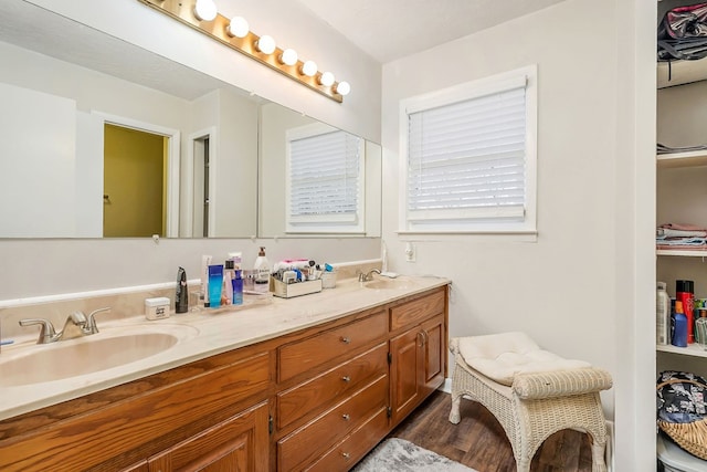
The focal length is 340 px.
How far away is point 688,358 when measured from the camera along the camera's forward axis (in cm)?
161

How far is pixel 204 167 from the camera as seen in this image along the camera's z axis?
1.55m

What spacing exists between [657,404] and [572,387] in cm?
34

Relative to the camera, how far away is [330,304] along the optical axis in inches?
60.2

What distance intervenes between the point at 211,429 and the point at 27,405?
43 cm

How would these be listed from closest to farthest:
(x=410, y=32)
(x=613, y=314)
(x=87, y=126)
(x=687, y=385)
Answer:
(x=87, y=126)
(x=687, y=385)
(x=613, y=314)
(x=410, y=32)

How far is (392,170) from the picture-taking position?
2.63 metres

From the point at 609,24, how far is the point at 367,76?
147cm

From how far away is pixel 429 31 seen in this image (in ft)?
7.32

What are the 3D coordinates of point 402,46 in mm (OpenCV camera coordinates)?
(354, -1360, 2416)

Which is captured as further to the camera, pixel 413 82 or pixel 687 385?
pixel 413 82

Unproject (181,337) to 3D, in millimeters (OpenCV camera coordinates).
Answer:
(-533, 315, 1041)

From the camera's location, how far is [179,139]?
1449 millimetres

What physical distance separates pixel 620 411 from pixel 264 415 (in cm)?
148

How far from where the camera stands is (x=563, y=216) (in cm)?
196

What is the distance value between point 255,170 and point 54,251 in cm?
91

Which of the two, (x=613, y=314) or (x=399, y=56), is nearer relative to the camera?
(x=613, y=314)

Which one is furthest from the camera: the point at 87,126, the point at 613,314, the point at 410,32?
the point at 410,32

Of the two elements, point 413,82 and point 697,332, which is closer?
point 697,332

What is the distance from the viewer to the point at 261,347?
106 cm

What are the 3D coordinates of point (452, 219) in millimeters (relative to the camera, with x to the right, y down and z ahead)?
(695, -116, 2359)

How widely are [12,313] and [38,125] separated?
0.59m

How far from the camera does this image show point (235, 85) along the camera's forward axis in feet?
5.44
